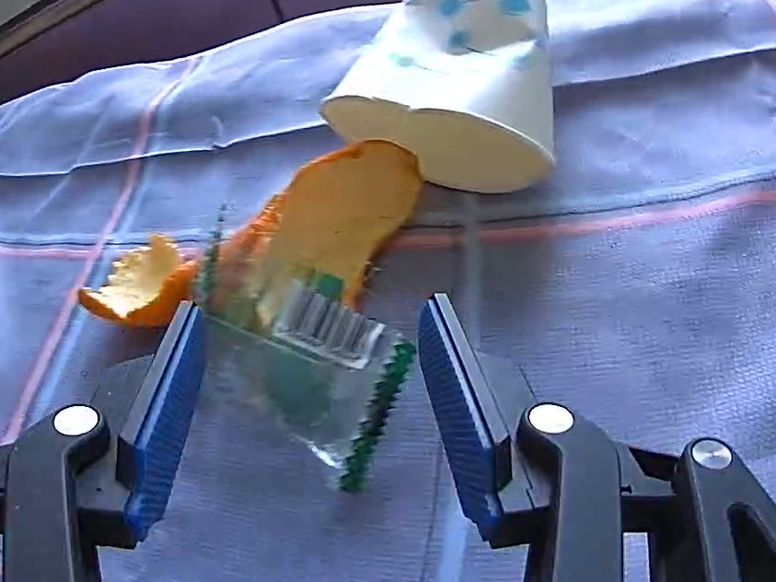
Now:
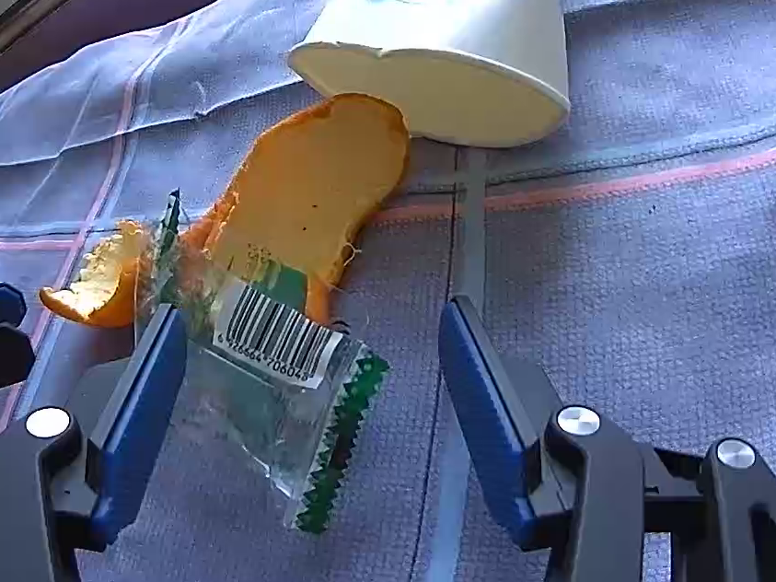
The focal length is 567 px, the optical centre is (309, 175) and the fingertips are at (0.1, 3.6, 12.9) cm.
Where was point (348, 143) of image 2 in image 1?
[372, 180]
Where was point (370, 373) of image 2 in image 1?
[404, 356]
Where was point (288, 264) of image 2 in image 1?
[329, 272]
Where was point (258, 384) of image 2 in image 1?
[310, 366]
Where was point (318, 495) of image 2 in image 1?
[357, 460]
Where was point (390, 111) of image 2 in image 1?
[409, 157]
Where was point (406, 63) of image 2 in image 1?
[428, 119]
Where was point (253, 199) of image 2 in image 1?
[290, 220]
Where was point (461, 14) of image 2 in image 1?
[475, 83]
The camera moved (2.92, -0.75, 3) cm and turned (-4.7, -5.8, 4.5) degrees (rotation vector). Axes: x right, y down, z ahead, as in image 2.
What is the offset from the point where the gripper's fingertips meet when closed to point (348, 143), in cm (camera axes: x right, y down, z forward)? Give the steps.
Match in image 1: (372, 180)
Lens distortion: small
With the camera's turn undone = (372, 180) rotated by (4.7, 5.8, -4.5) degrees = (430, 126)
Disparity in x = 430 - 348 = 82 px
Pixels from centre = 430 - 309 = 121 px
Depth = (focal length * move right - pixels from centre * move ahead) / disparity = (567 * 2.92 - 121 * 3) / 82 = (1655.64 - 363) / 82 = 1292.64 / 82 = 15.8 cm
Right of the camera = (x - centre x) * depth / focal length = (348 - 309) * 15.8 / 567 = 1.1 cm
Down from the camera = (y - centre y) * depth / focal length = (143 - 175) * 15.8 / 567 = -0.9 cm
Offset = (right, down, depth) - fingertips = (1.1, -0.9, 15.8) - (0.1, 3.6, 12.9) = (1.0, -4.5, 2.9) cm
Between the fingers? no
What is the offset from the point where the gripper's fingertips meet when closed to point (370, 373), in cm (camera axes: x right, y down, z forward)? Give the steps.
Match in image 1: (404, 356)
Lens distortion: small
With the camera's turn undone = (404, 356) rotated by (4.7, 5.8, -4.5) degrees = (474, 299)
Disparity in x = 474 - 370 = 104 px
Pixels from centre = 474 - 309 = 165 px
Depth = (focal length * move right - pixels from centre * move ahead) / disparity = (567 * 2.92 - 165 * 3) / 104 = (1655.64 - 495) / 104 = 1160.64 / 104 = 11.2 cm
Right of the camera ~ 1.3 cm
Down from the camera ~ 4.1 cm
Offset = (right, down, depth) - fingertips = (1.3, 4.1, 11.2) - (0.1, 3.6, 12.9) = (1.2, 0.5, -1.7) cm
Between the fingers? yes
